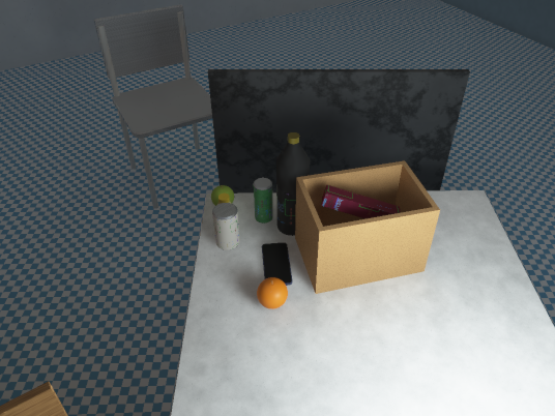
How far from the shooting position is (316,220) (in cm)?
114.1

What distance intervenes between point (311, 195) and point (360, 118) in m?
0.61

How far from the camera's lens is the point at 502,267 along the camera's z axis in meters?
1.32

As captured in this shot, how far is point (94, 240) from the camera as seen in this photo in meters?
2.40

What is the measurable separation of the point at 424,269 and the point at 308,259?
0.31 metres

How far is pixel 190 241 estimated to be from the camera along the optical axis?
7.841 feet

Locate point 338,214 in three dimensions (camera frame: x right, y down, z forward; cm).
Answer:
(16.7, 1.8, 136.6)

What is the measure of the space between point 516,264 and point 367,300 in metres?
0.43

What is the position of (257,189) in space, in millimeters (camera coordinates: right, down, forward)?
(-55, -50, 1370)

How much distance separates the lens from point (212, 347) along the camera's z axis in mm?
1158

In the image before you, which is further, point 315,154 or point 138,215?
point 138,215

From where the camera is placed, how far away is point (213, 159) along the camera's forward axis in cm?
287.1

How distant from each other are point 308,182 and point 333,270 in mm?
229

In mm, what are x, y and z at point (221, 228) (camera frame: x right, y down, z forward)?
(-147, 52, 1319)

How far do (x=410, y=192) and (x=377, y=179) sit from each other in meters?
0.09

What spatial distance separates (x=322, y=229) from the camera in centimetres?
112.1

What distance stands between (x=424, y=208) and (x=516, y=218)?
152.0 centimetres

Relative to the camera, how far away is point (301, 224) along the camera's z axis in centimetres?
128.7

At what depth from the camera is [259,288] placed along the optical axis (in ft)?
3.96
